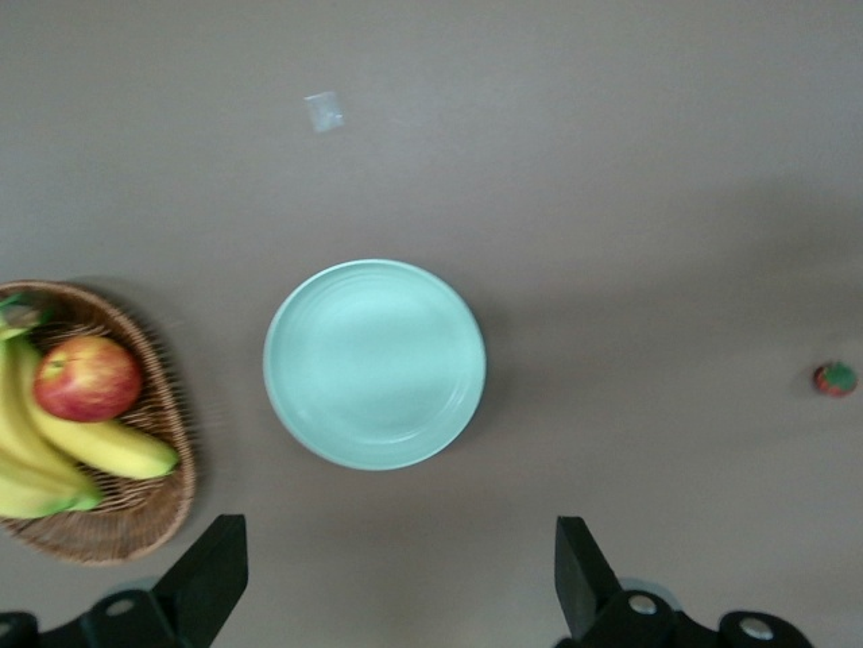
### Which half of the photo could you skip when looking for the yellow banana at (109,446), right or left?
Right.

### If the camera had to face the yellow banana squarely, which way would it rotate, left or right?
Left.

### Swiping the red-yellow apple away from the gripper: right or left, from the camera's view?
Left.

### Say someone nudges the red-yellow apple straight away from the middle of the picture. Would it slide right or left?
Left.

